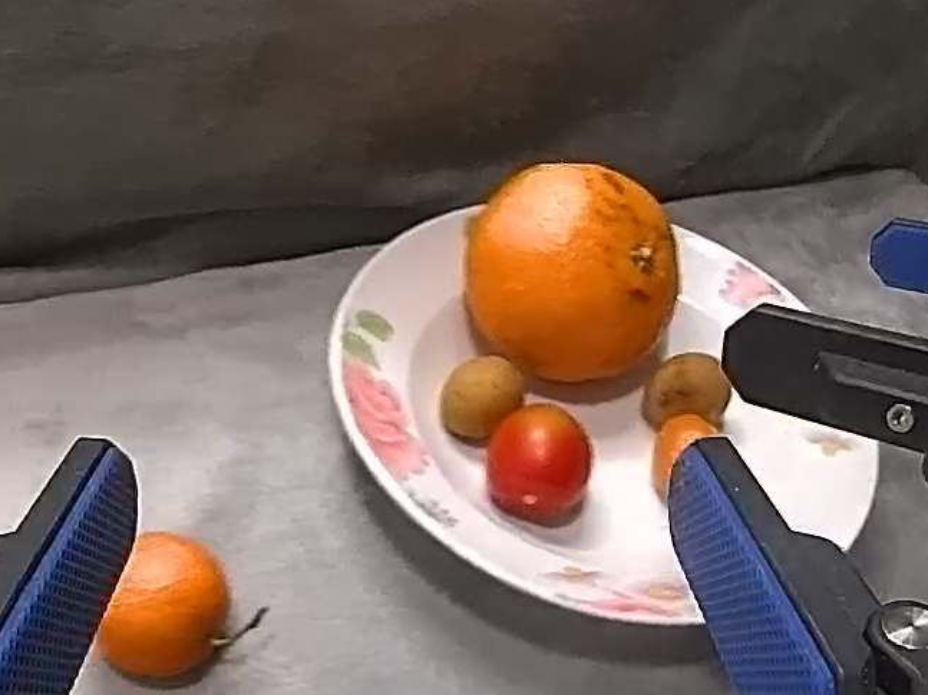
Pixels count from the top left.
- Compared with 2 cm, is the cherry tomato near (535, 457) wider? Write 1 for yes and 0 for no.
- 1
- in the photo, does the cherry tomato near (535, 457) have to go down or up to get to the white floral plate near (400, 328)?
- up
